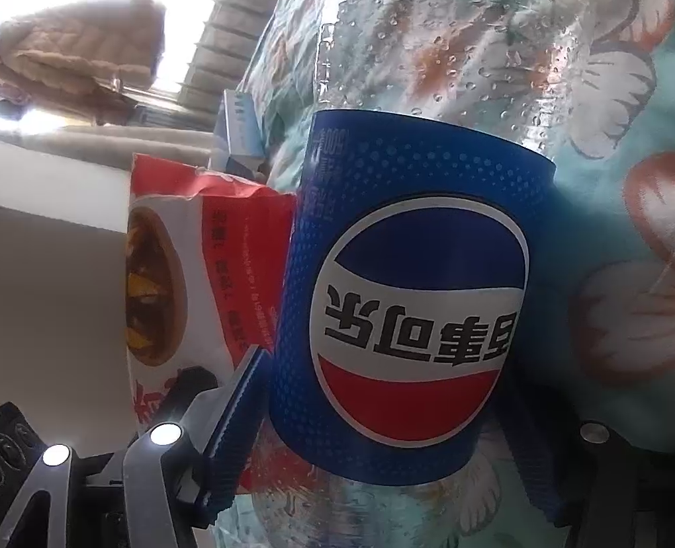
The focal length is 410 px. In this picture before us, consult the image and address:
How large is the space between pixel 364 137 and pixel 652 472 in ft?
0.31

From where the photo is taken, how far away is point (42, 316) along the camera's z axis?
1268 mm

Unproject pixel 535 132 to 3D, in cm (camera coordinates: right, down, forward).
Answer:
(5.9, -4.2, 10.6)

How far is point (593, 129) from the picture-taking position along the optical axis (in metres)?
0.09

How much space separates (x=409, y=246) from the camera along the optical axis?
7.7cm

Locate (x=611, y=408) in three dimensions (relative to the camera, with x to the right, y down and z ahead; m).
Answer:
(0.070, 0.036, 0.084)

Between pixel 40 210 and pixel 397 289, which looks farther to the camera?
pixel 40 210

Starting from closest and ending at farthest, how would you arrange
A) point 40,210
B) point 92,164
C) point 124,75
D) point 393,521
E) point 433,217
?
point 433,217 < point 393,521 < point 40,210 < point 92,164 < point 124,75

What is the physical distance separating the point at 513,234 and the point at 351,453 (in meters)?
0.06

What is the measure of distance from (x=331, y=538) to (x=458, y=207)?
102mm

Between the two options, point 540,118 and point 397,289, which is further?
point 540,118

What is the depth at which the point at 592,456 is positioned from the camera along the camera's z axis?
0.07m

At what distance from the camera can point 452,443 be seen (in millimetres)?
95

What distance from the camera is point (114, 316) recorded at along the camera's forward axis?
4.537 ft

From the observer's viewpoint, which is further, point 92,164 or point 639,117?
point 92,164

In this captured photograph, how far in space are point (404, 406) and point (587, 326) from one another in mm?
53

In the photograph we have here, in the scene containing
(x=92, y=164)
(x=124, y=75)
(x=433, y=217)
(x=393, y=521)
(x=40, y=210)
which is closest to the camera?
(x=433, y=217)

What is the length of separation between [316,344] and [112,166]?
1564mm

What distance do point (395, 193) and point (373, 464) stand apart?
0.07m

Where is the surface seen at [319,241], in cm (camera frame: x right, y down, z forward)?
(-0.4, -0.7, 8.4)

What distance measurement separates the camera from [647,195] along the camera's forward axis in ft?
0.26

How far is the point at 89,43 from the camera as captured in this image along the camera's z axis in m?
1.47

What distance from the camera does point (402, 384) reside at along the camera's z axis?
85mm
